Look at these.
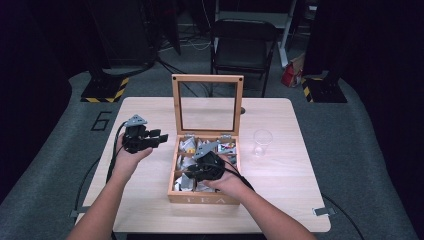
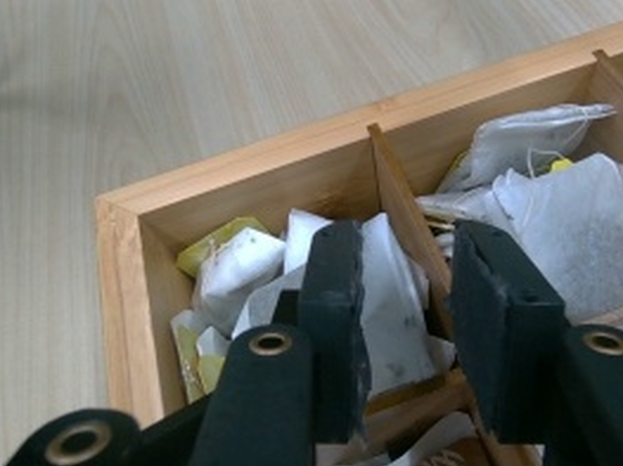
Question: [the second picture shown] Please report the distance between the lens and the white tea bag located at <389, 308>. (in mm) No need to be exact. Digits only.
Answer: 108

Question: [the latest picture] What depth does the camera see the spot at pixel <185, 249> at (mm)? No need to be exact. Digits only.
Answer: 157

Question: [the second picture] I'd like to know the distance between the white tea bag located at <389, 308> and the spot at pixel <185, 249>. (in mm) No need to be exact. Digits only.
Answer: 74

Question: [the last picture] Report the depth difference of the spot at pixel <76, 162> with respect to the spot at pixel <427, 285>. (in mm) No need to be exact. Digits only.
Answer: 155

